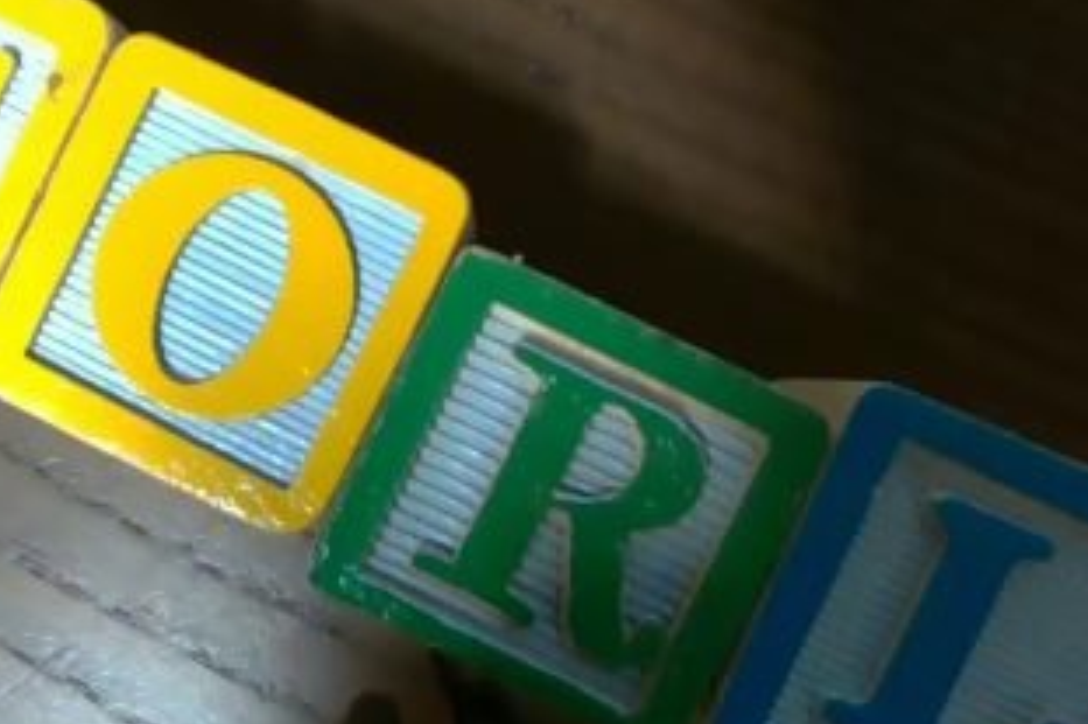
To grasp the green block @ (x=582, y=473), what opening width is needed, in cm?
3.0 cm.
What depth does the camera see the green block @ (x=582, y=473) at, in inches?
3.2 in.
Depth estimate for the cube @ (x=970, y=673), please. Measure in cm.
7.9 cm.
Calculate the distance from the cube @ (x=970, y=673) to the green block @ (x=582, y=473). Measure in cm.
3.0 cm.
